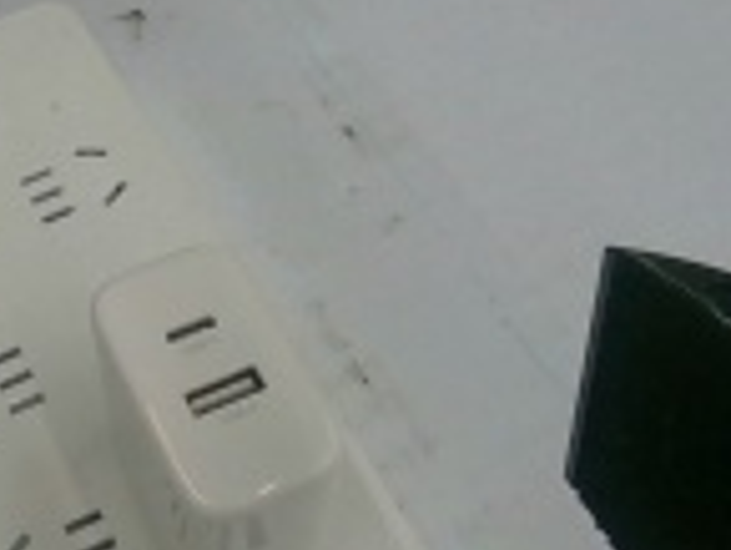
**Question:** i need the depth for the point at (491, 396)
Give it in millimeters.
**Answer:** around 261 millimeters

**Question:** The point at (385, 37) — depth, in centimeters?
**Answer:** around 32.5 centimeters

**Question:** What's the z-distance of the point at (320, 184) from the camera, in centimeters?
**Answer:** around 29.2 centimeters

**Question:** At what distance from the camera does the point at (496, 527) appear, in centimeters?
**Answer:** around 24.2 centimeters

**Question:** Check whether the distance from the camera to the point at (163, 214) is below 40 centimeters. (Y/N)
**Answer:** Y

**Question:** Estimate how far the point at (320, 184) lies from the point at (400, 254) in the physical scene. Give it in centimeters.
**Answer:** around 2.9 centimeters

